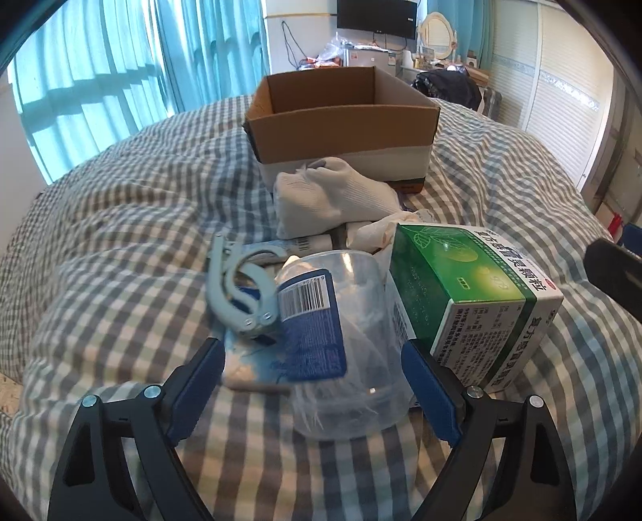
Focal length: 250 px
Which one is closer up, the grey plastic clip seen at <237, 289> or the blue label seen at <338, 342>? Answer: blue label
Distance, the open cardboard box seen at <341, 120> to the blue label seen at <338, 342> (m)? Answer: 0.187
Is the open cardboard box seen at <341, 120> or the surface at <168, 300> the nearer one? Answer: surface at <168, 300>
What's the depth to the surface at <281, 199> (m)? Answer: 0.193
Give the depth of the surface at <149, 307> relative to the camera. I need it in m. Answer: 0.145
Estimate the true distance between the grey plastic clip seen at <237, 289> and the surface at <128, 158>. I need it in m. Answer: 0.392
